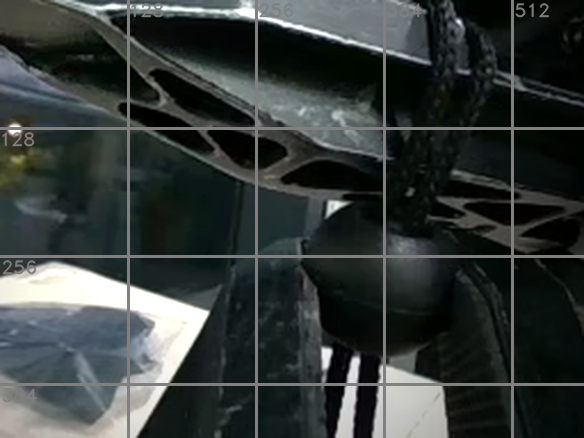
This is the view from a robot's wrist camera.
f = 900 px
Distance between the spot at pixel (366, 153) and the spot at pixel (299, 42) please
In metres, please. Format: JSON {"result_m": 0.014}
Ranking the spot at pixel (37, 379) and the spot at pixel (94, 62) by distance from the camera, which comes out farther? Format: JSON {"result": "spot at pixel (37, 379)"}
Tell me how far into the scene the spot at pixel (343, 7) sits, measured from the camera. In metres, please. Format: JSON {"result_m": 0.085}
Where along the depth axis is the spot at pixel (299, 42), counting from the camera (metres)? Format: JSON {"result_m": 0.083}
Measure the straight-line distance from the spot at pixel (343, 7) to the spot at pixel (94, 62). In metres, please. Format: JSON {"result_m": 0.025}
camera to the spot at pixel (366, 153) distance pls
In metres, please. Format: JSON {"result_m": 0.091}
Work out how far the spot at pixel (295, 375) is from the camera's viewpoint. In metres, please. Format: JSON {"result_m": 0.072}
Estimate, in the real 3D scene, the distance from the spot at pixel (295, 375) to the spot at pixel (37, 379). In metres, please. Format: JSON {"result_m": 0.533}
